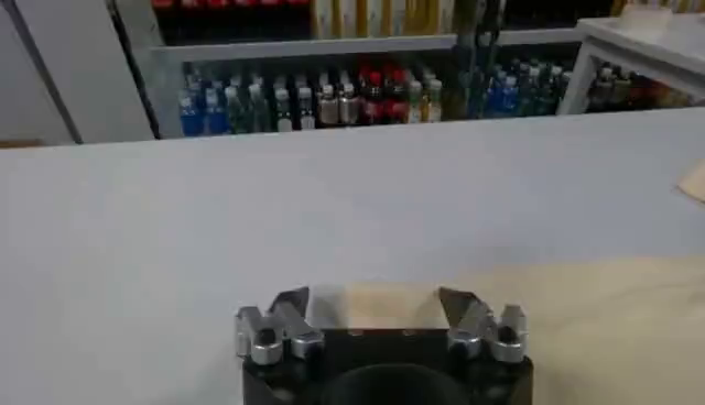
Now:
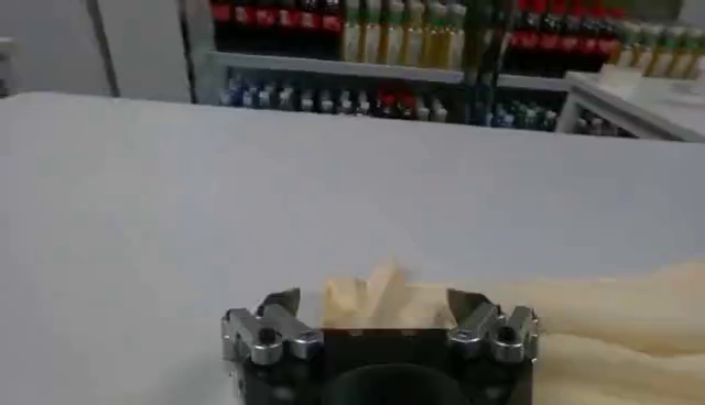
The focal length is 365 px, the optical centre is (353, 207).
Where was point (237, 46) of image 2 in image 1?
[189, 37]
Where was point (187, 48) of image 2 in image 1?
[127, 50]
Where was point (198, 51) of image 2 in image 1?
[142, 49]
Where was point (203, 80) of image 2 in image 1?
[155, 81]
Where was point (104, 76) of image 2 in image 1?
[43, 88]
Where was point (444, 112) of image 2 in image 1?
[438, 85]
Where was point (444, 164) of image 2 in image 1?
[502, 191]
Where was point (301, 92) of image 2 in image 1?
[273, 82]
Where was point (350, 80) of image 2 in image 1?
[328, 59]
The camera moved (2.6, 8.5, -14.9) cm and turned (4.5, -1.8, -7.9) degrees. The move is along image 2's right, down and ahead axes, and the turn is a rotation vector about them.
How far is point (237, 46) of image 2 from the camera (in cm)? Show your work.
In image 1: (189, 37)
Lens distortion: small
With the camera's turn undone = (189, 37) rotated by (-4.5, 1.8, 7.9) degrees = (230, 54)
Parallax in y = 54 - 46 = 8 px, too small to triangulate
Depth by eye ≈ 120.5 cm
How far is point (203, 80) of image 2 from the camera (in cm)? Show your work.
In image 1: (155, 81)
Lens distortion: small
With the camera's turn undone = (155, 81) rotated by (-4.5, 1.8, 7.9) degrees = (191, 90)
Parallax in x = 191 - 203 = -12 px
Pixels from centre = 191 - 353 = -162 px
Depth = (focal length · move right - pixels from centre · move ahead) / parallax = (365 · 2.6 - (-162) · (-14.9)) / (-12) = (949 - 2413.8) / (-12) = -1464.8 / (-12) = 122.1 cm
